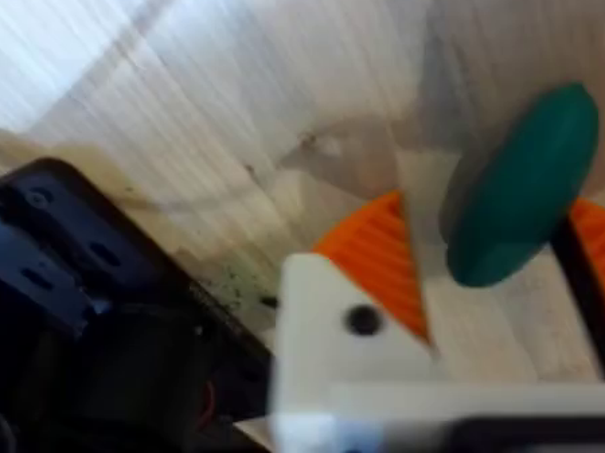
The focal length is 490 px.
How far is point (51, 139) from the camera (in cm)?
19.1
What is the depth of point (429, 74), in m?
0.173
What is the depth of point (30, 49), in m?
0.171
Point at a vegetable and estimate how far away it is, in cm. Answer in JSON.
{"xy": [522, 184], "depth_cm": 17.2}
